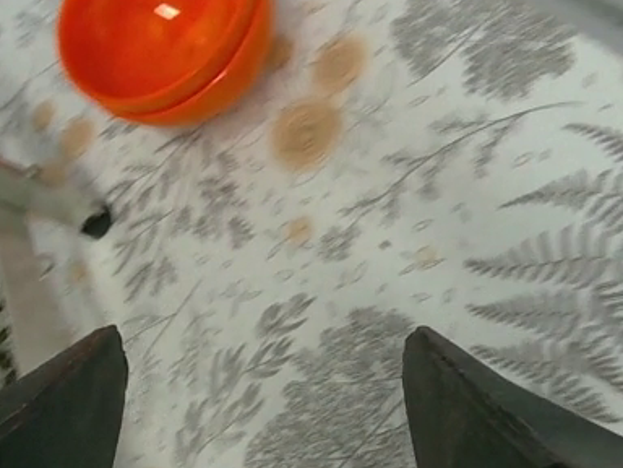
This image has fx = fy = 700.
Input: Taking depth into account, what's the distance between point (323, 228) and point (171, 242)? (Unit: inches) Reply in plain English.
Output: ~3.5 inches
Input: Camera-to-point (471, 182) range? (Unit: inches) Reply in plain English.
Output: About 12.6 inches.
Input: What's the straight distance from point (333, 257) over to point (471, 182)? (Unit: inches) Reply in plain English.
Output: That's roughly 2.8 inches.
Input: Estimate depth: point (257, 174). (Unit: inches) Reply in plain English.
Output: Point (257, 174) sits about 14.5 inches away.
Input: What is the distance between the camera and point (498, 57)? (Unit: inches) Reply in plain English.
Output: Roughly 13.0 inches.
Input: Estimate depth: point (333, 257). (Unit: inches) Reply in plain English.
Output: Approximately 13.2 inches.
